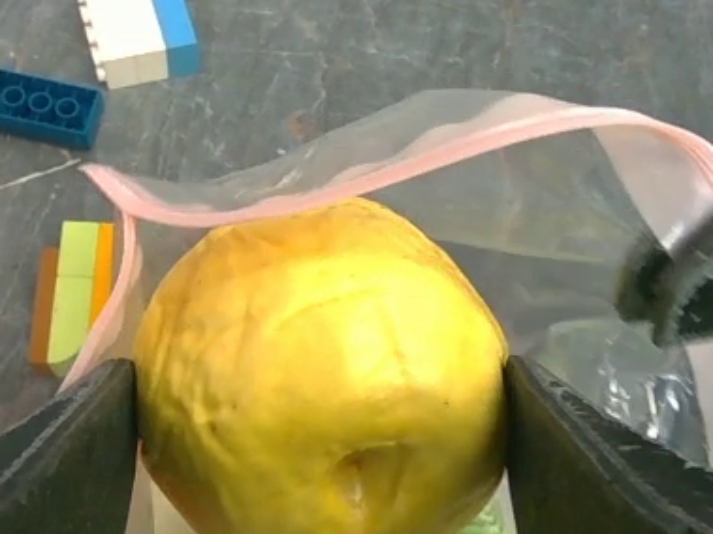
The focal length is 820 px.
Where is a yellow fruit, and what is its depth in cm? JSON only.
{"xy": [320, 345], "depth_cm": 12.4}
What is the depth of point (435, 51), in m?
0.551
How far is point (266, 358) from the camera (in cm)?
12.4
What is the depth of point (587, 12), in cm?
58.1
